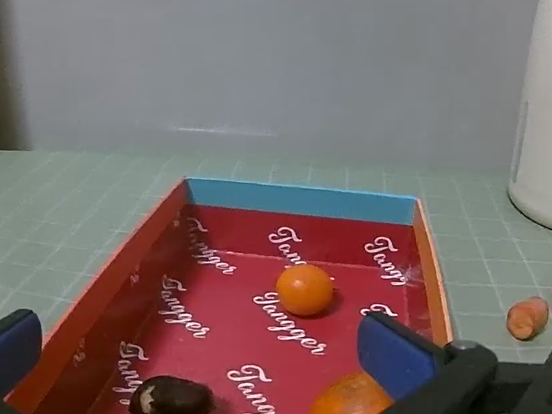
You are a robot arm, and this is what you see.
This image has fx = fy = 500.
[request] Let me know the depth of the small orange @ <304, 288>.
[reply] ~28.2 cm
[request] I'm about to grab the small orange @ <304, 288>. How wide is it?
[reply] ~3.4 cm
